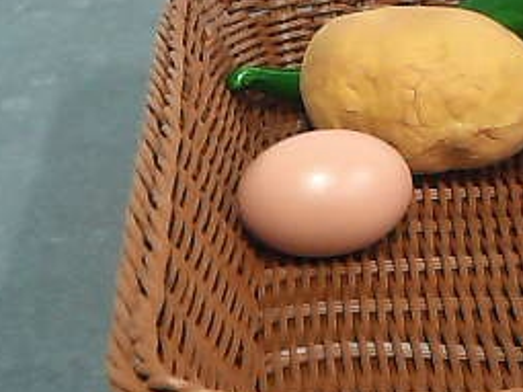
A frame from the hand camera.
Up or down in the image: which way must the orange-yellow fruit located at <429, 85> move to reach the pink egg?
Down.
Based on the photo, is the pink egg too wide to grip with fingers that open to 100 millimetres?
No.
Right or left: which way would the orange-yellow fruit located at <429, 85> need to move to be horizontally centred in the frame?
Left.
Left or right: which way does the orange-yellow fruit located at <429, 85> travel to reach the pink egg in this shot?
Left.
